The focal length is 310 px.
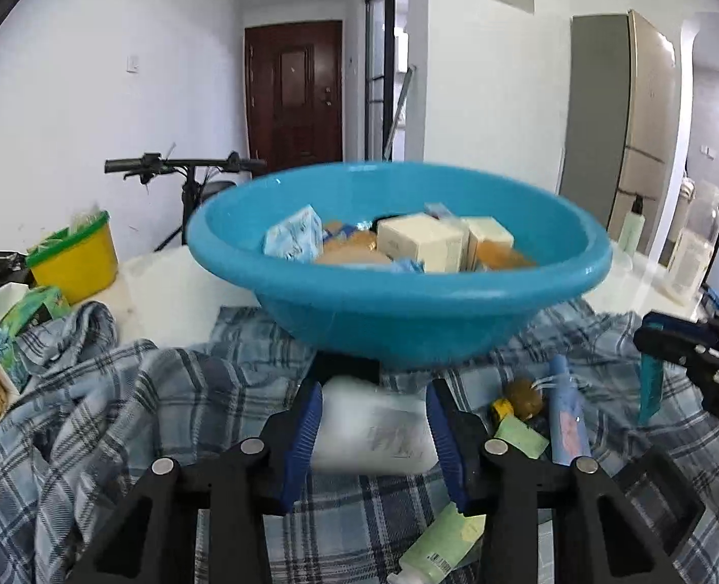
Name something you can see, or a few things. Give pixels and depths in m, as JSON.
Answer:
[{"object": "plaid cloth", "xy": [120, 421], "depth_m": 0.117}, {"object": "white bottle", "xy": [375, 433], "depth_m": 0.125}]

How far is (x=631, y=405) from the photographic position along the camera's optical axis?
159 mm

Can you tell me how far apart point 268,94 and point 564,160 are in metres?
3.265

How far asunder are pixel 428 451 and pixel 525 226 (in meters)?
0.261

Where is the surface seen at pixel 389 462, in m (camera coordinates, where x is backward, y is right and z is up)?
(-0.127, 0.013, -0.078)

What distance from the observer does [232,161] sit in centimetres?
76.5

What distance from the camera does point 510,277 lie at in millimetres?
119

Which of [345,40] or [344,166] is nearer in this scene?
[344,166]

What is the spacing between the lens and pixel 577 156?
1.340 metres

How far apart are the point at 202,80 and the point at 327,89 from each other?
2067mm

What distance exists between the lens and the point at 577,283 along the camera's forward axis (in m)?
0.121

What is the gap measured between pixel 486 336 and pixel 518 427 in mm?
59

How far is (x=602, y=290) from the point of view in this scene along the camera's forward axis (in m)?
0.302

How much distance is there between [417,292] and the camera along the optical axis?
0.112m

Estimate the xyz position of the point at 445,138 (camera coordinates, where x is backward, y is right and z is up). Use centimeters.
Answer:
(-135.8, 41.2, 75.7)

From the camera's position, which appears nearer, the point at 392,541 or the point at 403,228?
the point at 392,541

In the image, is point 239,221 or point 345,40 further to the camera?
point 345,40

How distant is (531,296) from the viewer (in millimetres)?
113
